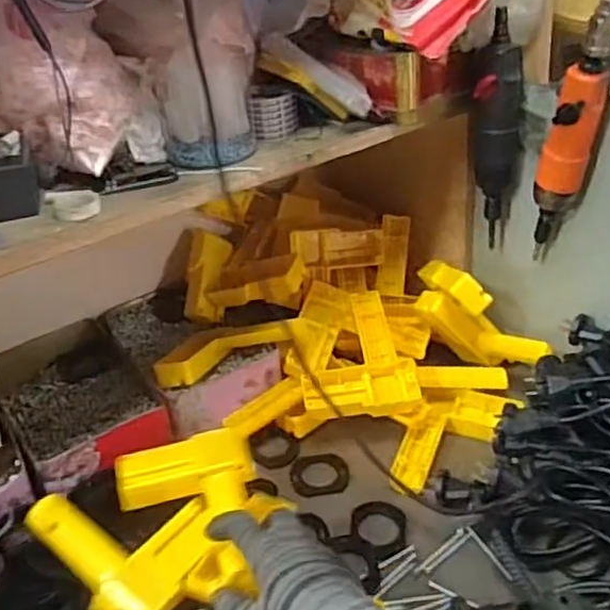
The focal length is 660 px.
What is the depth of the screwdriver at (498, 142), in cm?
66.3
